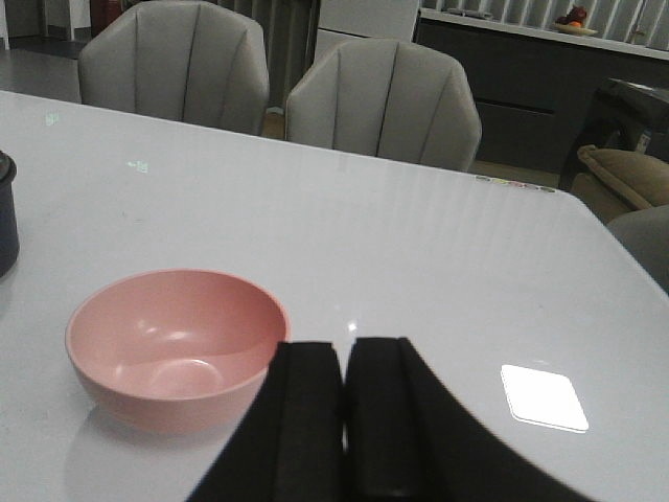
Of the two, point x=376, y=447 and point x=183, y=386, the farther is point x=183, y=386.
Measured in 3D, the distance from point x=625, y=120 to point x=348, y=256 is 5.3 ft.
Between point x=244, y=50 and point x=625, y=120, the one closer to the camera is point x=244, y=50.
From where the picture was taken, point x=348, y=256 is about 1.9 ft away.
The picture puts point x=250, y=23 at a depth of 4.4 ft.
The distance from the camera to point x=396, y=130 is 4.3 ft.
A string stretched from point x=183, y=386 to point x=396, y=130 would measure 3.5 ft.
